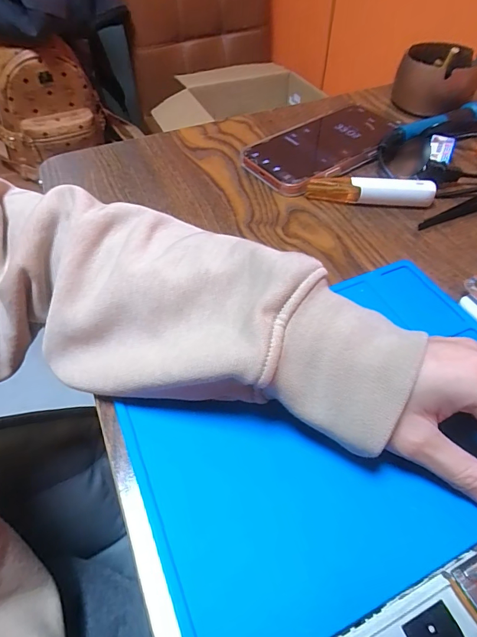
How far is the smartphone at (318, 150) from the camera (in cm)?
38.7
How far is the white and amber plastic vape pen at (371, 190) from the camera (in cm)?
34.0
